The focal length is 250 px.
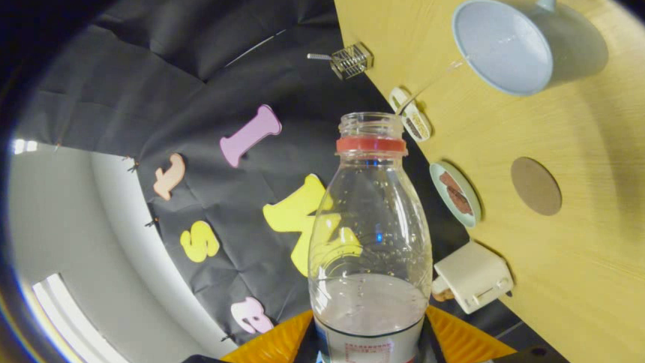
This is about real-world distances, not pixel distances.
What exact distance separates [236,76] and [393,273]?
1136 mm

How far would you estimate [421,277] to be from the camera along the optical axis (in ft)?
0.30

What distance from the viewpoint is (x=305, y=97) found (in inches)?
35.18

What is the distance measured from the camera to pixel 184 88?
0.99 meters

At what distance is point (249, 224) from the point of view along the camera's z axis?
0.98 m

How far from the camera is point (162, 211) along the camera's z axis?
3.728 ft

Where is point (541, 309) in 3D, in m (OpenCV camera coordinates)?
(0.488, 0.321, 0.312)

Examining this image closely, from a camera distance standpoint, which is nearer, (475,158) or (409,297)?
(409,297)

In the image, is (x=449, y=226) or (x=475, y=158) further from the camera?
(x=449, y=226)

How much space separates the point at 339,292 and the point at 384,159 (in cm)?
6.7

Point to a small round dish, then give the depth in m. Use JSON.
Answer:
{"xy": [455, 193], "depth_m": 0.511}

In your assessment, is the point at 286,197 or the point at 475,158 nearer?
the point at 475,158

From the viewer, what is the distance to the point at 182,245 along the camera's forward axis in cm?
110.2

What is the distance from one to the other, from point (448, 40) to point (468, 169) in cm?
31.7

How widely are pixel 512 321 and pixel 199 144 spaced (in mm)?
1660

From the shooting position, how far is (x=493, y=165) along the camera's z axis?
1.118ft

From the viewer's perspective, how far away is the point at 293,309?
36.70 inches

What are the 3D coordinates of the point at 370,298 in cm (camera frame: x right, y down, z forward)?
(1.8, 5.5, 8.9)
